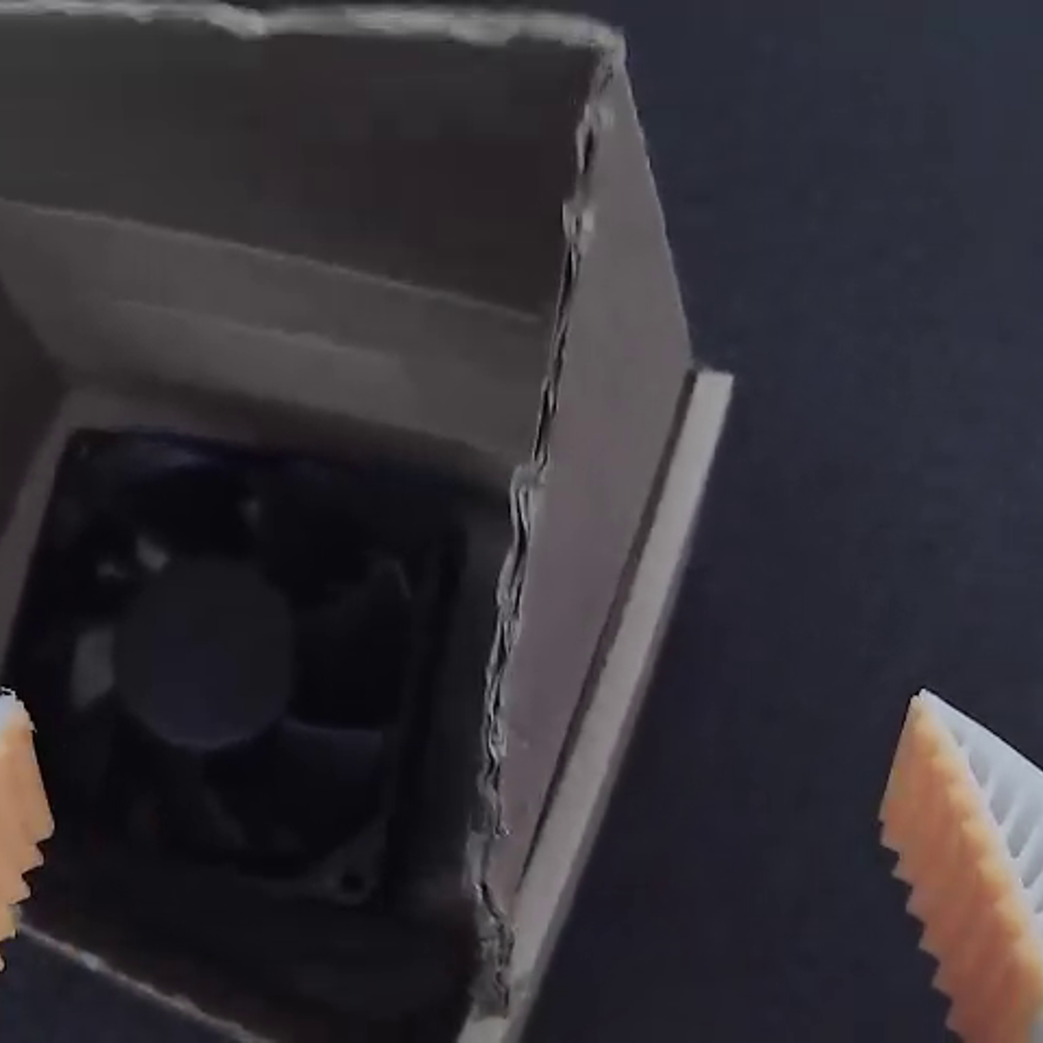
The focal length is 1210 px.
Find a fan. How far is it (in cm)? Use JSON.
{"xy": [253, 663], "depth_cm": 25.4}
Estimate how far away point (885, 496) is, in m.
0.284
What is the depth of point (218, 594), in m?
0.261
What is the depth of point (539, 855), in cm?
17.4
